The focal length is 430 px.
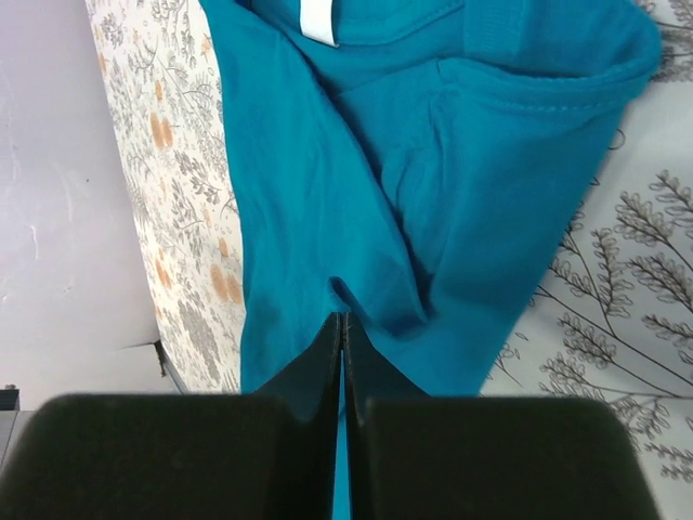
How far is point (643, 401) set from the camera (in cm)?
12.3

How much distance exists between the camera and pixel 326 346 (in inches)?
4.28

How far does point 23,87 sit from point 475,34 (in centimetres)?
69.8

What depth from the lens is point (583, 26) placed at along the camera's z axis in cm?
10.5

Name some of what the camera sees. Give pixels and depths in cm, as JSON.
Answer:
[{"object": "white neck label", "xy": [319, 20], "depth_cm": 18.1}]

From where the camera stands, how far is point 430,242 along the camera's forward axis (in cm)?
16.3

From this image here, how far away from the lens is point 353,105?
181 mm

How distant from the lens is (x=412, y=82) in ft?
0.500

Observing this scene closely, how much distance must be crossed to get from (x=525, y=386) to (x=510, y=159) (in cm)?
8.6

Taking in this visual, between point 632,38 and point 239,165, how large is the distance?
208mm

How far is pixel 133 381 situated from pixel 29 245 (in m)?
0.348

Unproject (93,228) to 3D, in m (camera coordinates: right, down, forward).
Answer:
(-0.426, -0.062, 0.709)

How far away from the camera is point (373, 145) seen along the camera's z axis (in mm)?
177

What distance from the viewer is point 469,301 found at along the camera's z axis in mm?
155

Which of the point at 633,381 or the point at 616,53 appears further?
the point at 633,381

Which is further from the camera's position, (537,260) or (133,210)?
(133,210)

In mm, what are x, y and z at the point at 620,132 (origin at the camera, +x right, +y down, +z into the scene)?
(71, -34, 110)
